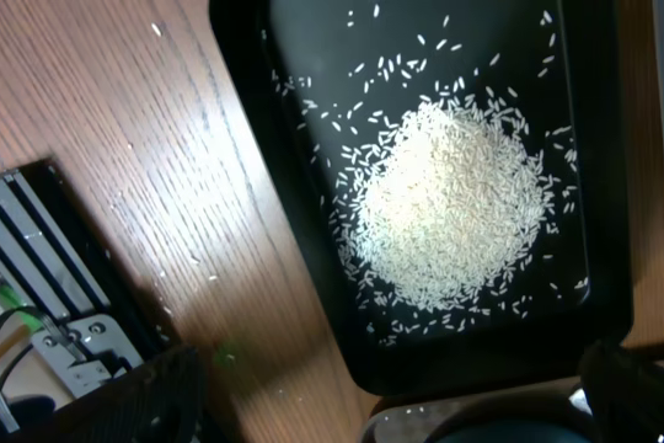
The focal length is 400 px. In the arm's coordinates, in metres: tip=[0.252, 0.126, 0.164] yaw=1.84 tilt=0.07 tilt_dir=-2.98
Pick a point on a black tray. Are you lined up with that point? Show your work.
Black tray: at (284, 37)
Where the gripper would land: (386, 173)
Error right in the image ≈ -0.059 m
Error up in the image ≈ 0.080 m
Image right, in the arm's axes = (cos(yaw), sin(yaw)) = (cos(1.84), sin(1.84)) = (-0.266, 0.964)
Image up, in the arm's axes = (-sin(yaw), cos(yaw)) = (-0.964, -0.266)
Move = error right * image right + error up * image up = -0.059 * (-0.266, 0.964) + 0.080 * (-0.964, -0.266) = (-0.061, -0.078) m
Target = tip + move = (0.252, 0.126) + (-0.061, -0.078) = (0.191, 0.048) m
Distance to move = sqrt((-0.061)^2 + (-0.078)^2) = 0.099 m
Lined up (within 0.02 m)? 0.099 >= 0.02, so no
